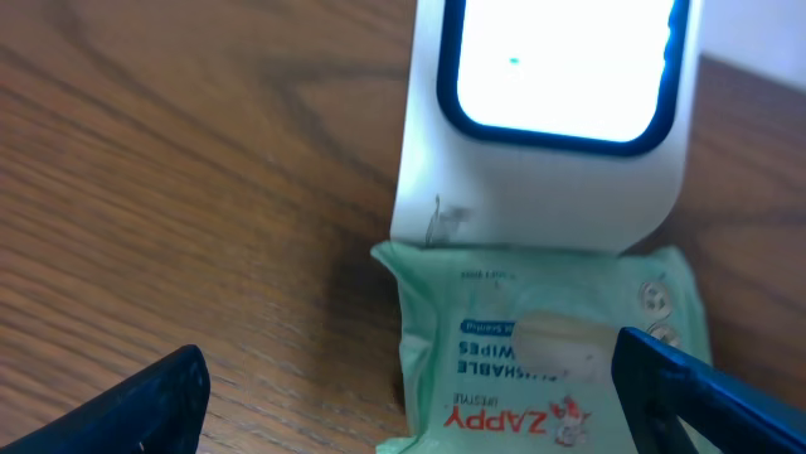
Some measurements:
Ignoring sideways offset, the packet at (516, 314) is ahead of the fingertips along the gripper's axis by 50 millimeters.
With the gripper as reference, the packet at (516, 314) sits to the right.
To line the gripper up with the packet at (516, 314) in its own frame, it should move 43 millimeters right and 20 millimeters down.
